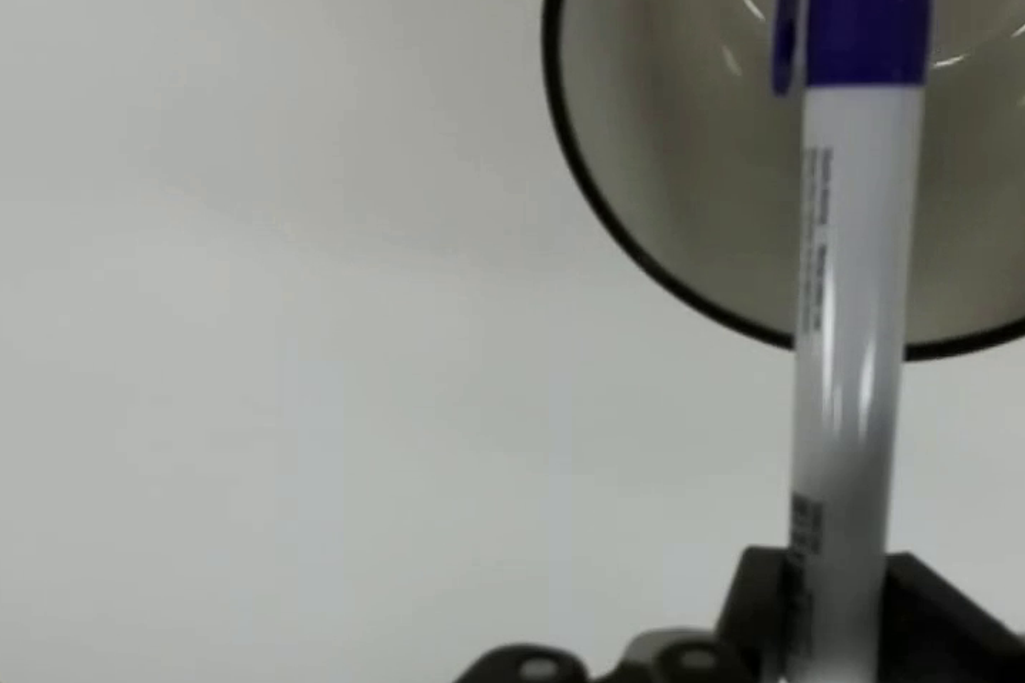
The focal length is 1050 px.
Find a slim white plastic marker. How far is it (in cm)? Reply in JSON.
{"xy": [871, 53], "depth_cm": 13.2}
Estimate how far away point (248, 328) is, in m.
0.345
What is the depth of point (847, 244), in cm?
14.0
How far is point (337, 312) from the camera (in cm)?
33.0
